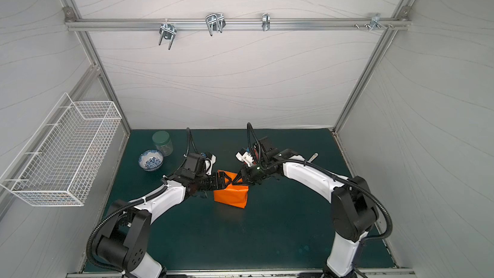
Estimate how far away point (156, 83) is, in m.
1.05
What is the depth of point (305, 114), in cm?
121.7
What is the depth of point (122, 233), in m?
0.48
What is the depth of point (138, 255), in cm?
46.5
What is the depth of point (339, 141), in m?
1.26
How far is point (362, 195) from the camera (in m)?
0.51
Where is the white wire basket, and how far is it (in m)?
(53, 167), 0.682 m
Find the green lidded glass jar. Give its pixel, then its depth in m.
(162, 139), 1.056 m
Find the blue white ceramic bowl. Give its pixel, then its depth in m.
(150, 160), 1.094 m
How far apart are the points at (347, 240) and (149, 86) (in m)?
0.99
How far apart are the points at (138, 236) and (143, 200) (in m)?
0.08
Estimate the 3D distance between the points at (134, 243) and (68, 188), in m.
0.25
